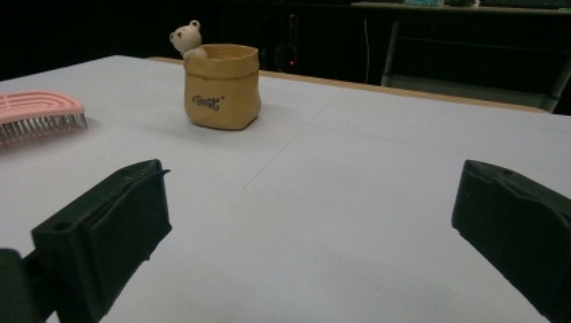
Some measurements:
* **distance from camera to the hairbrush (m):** 0.274
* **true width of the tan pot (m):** 0.078
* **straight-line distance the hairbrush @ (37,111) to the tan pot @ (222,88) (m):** 0.175
